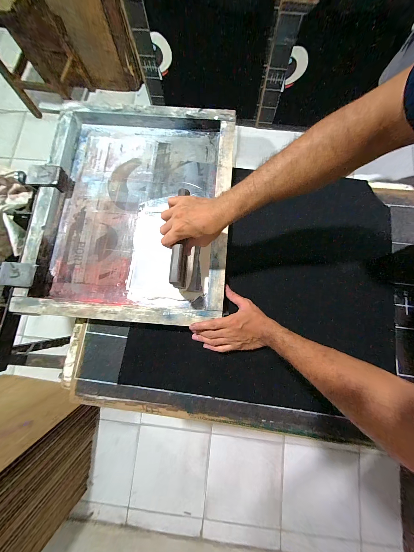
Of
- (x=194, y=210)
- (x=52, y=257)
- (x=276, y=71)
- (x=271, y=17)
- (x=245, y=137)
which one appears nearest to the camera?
(x=194, y=210)

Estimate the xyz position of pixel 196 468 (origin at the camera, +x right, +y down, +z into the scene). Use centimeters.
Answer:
(-5.7, 108.5, 111.6)

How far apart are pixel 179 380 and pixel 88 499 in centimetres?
127.1

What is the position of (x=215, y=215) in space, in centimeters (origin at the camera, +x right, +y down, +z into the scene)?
(1.5, -10.2, 33.4)

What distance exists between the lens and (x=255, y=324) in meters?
0.400

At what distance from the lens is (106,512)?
109.1 centimetres

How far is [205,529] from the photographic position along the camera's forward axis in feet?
3.353

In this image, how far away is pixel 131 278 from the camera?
1.576ft

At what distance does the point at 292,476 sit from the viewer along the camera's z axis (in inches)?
46.64

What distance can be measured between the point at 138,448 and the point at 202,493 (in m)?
0.423

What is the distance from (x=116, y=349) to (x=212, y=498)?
4.063 ft

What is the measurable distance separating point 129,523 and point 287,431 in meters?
1.293

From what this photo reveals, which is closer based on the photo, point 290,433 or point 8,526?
point 290,433

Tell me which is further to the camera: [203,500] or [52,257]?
[203,500]

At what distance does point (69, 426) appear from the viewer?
0.951 meters

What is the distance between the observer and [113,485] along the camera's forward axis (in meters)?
1.090

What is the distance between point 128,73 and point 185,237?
1.804 metres

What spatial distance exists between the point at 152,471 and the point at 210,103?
7.336 feet

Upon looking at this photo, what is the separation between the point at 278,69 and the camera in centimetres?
105.5

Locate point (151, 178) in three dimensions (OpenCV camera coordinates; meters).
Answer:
(-0.147, -0.263, 0.531)

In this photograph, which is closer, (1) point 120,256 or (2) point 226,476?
(1) point 120,256

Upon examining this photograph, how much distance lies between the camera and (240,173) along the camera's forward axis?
0.546 m

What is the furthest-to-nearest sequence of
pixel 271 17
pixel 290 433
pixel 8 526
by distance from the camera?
pixel 271 17 > pixel 8 526 > pixel 290 433
